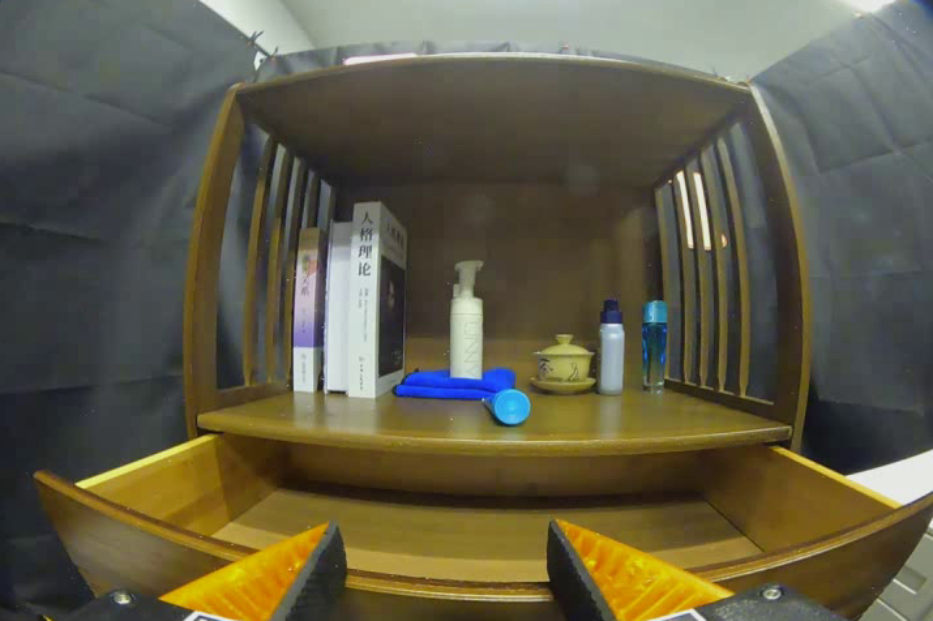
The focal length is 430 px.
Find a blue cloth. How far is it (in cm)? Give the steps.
Pixel: (424, 382)
Edge pixels: (397, 387), (514, 383)
Apparent size = sqrt((514 - 397)^2 + (387 - 383)^2) = 117 px
Real size ≈ 14.7 cm
Distance from the camera = focal length * real size / apparent size = 430 * 14.7 / 117 = 54.0 cm
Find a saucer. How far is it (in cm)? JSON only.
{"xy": [586, 382], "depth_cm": 53.8}
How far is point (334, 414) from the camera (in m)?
0.41
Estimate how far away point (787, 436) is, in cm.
27.9
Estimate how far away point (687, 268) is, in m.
0.52
